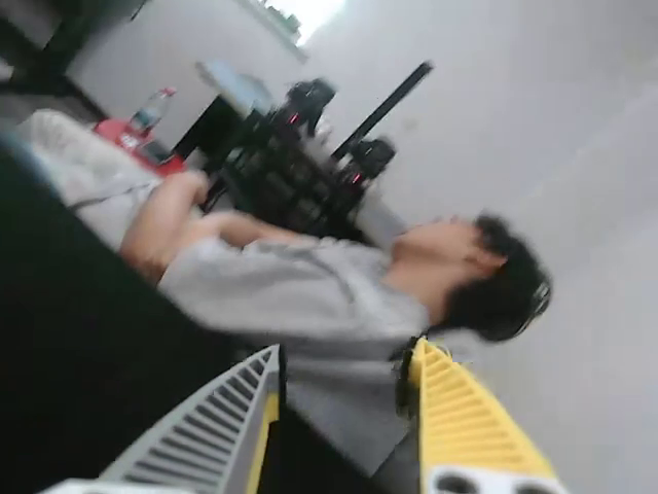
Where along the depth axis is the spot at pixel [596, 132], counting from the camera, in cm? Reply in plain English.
From the viewpoint of this photo, the spot at pixel [596, 132] is 165.0 centimetres away.
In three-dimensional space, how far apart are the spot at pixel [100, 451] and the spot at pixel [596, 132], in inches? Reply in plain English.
The real-world distance between the spot at pixel [100, 451] and the spot at pixel [596, 132] is approximately 71.7 inches.
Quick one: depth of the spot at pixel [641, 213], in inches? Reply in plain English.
Looking through the camera, the spot at pixel [641, 213] is about 57.5 inches away.
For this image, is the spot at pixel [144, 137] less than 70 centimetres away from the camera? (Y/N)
N
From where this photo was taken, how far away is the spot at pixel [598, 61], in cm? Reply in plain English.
The estimated depth of the spot at pixel [598, 61] from the camera is 160.4 centimetres.
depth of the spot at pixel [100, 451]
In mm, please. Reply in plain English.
The distance between the lens and the spot at pixel [100, 451] is 324 millimetres.
